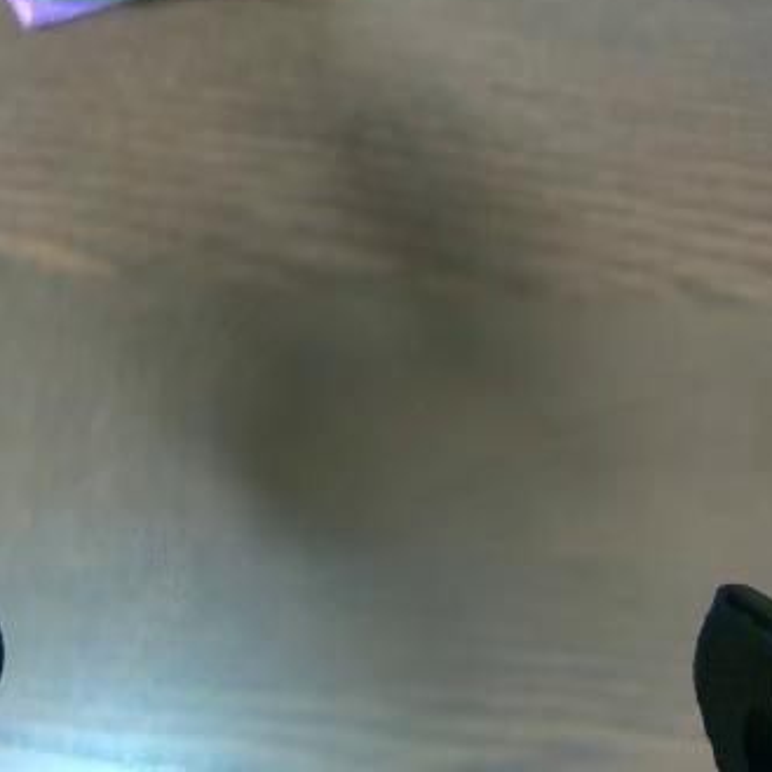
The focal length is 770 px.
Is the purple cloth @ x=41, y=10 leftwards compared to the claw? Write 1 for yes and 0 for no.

1

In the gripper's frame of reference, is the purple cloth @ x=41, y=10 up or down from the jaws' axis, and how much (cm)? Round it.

up 6 centimetres

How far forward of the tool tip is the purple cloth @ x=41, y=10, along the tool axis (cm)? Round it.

29 centimetres

